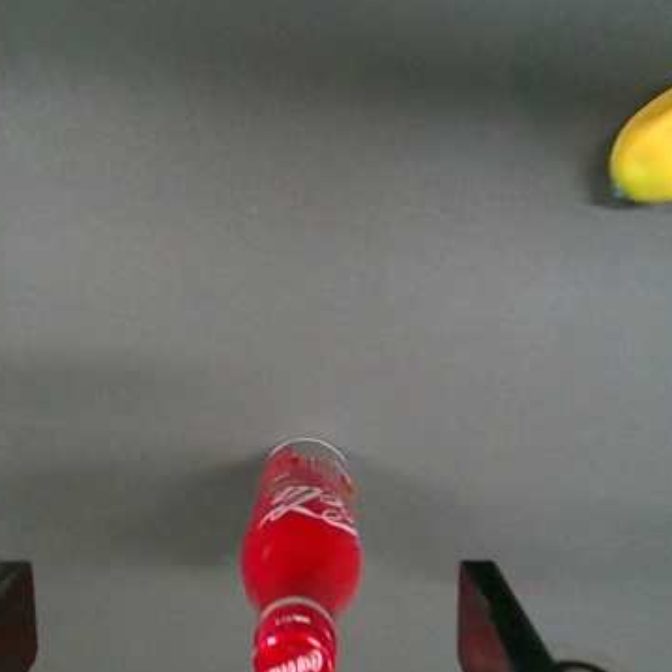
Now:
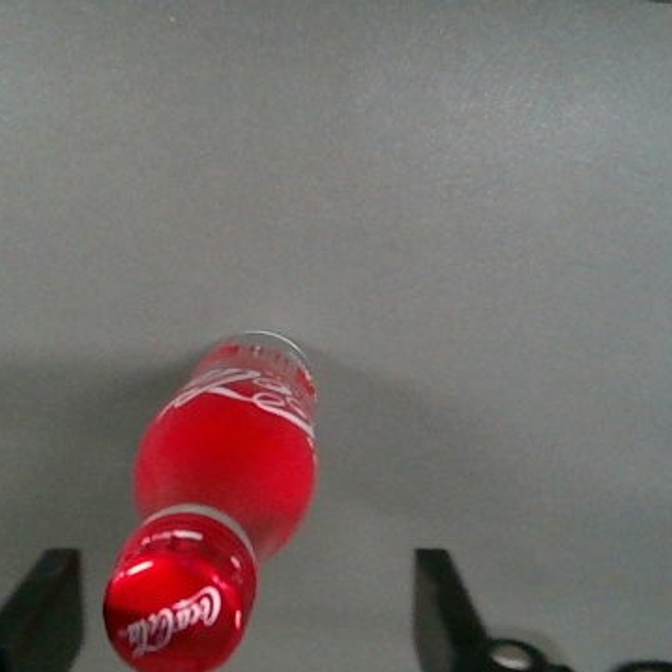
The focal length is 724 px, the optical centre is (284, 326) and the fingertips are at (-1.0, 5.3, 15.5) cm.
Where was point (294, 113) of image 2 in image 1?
[339, 279]
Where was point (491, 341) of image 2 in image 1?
[484, 452]
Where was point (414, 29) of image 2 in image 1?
[427, 221]
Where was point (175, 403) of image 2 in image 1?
[270, 516]
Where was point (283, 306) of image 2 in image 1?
[326, 420]
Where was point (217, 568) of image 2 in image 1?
[317, 638]
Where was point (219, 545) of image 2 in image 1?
[320, 629]
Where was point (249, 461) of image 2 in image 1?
[325, 563]
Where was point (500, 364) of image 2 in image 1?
[491, 468]
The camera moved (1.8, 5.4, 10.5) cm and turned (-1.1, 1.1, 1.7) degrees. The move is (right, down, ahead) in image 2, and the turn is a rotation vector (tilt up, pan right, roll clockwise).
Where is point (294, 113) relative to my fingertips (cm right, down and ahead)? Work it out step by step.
In image 1: (339, 279)
Lens distortion: small
Corrected for the turn = (339, 279) rotated by (1.1, -1.1, -1.7) degrees = (323, 264)
Disparity in y = 264 - 113 = 151 px
Pixels from centre = 264 - 326 = -62 px
Depth = (focal length × move down - pixels from centre × move ahead) / disparity = (724 × 5.4 - (-62) × 10.5) / 151 = (3909.6 - (-651)) / 151 = 4560.6 / 151 = 30.2 cm
Right of the camera = (x - centre x) × depth / focal length = (294 - 284) × 30.2 / 724 = 0.4 cm
Down from the camera = (y - centre y) × depth / focal length = (113 - 326) × 30.2 / 724 = -8.9 cm
From the fingertips = (right, down, depth) - fingertips = (0.4, -8.9, 30.2) - (-1.0, 5.3, 15.5) = (1.4, -14.2, 14.7) cm
Would closing now pinch that exact spot? no
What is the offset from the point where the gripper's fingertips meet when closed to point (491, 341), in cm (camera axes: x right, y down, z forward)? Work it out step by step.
In image 1: (484, 452)
Lens distortion: small
Corrected for the turn = (484, 452) rotated by (1.1, -1.1, -1.7) degrees = (472, 431)
Disparity in y = 431 - 341 = 90 px
Pixels from centre = 431 - 326 = 105 px
Depth = (focal length × move down - pixels from centre × move ahead) / disparity = (724 × 5.4 - 105 × 10.5) / 90 = (3909.6 - 1102.5) / 90 = 2807.1 / 90 = 31.2 cm
Right of the camera = (x - centre x) × depth / focal length = (491 - 284) × 31.2 / 724 = 8.9 cm
Down from the camera = (y - centre y) × depth / focal length = (341 - 326) × 31.2 / 724 = 0.6 cm
From the fingertips = (right, down, depth) - fingertips = (8.9, 0.6, 31.2) - (-1.0, 5.3, 15.5) = (9.9, -4.7, 15.7) cm
Would closing now pinch that exact spot? no
